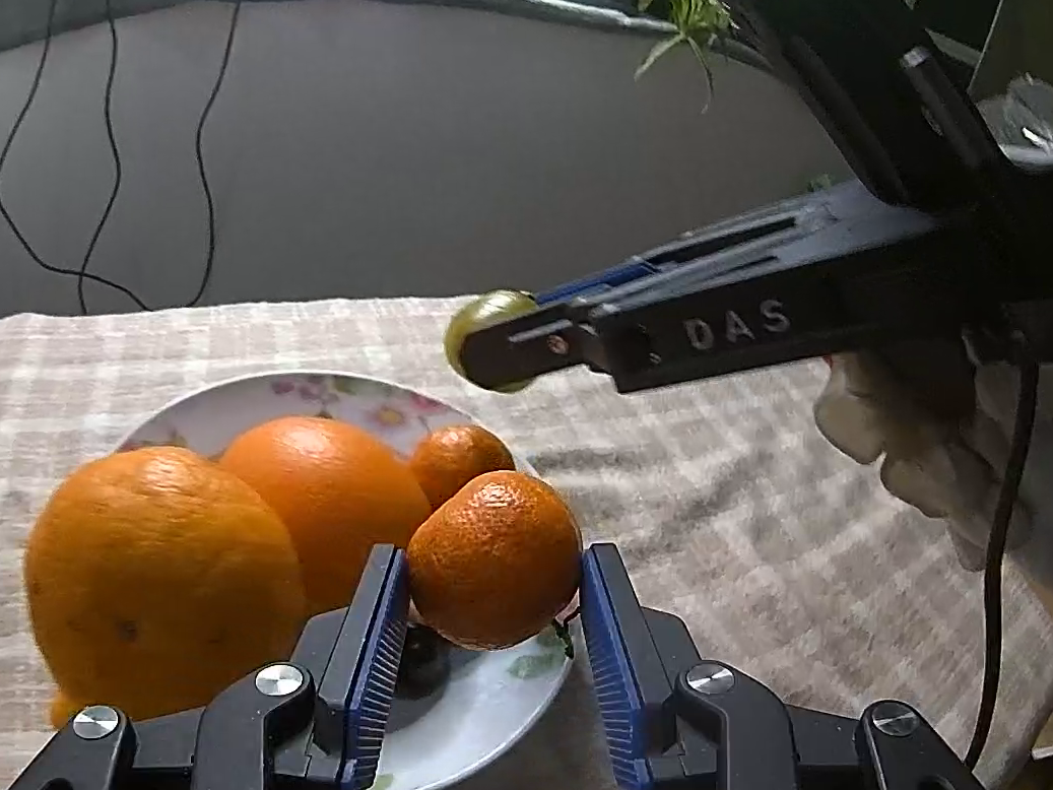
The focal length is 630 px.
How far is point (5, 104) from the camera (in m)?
0.37
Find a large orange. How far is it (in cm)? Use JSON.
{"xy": [165, 585], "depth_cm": 11.2}
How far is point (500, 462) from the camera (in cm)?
21.8
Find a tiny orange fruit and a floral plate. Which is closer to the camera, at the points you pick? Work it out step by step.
Tiny orange fruit: pixel (498, 552), depth ≈ 11.1 cm
Floral plate: pixel (447, 736), depth ≈ 16.3 cm
Depths: 11.1 < 16.3
Closer: tiny orange fruit
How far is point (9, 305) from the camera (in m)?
0.49
